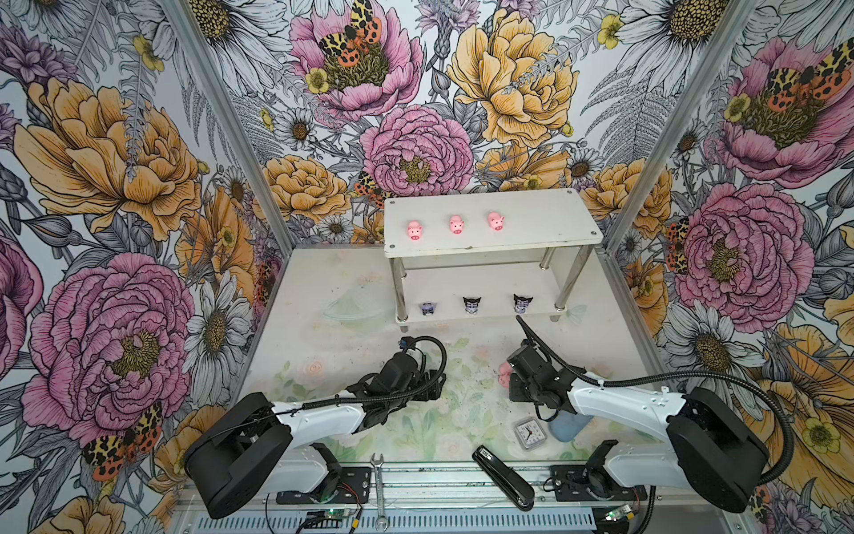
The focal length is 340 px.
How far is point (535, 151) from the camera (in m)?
1.00
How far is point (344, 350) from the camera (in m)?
0.97
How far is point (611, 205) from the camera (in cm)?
115.2
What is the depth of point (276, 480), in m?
0.52
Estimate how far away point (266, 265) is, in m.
1.11
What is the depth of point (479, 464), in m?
0.78
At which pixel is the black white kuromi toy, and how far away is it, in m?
(471, 304), 0.937 m
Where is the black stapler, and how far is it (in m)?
(510, 484), 0.706 m
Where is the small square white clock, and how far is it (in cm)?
(531, 433), 80.7 cm
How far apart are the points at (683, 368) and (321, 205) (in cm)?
118.5
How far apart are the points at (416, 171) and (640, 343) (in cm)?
85.2
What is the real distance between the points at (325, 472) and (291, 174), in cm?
82.8
